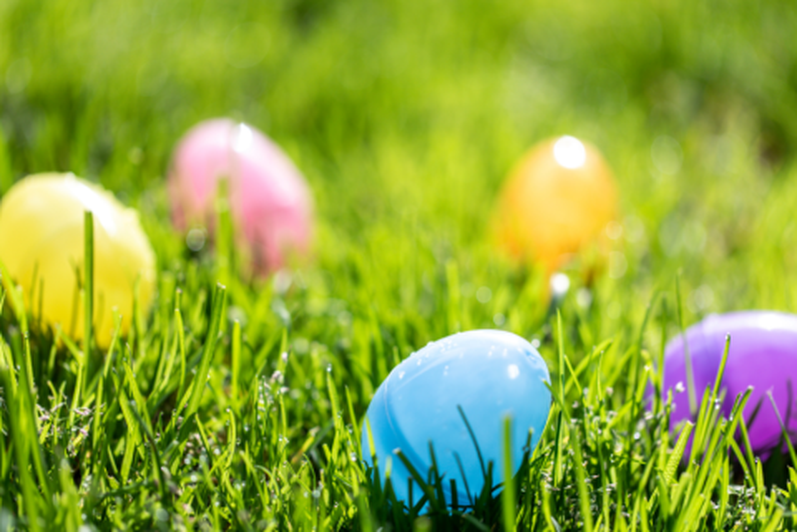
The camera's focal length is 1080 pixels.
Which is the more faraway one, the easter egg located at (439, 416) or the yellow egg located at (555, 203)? The yellow egg.
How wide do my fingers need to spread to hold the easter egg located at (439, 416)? Approx. 39 mm.
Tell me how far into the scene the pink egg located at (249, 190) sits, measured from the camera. Approx. 386 mm.
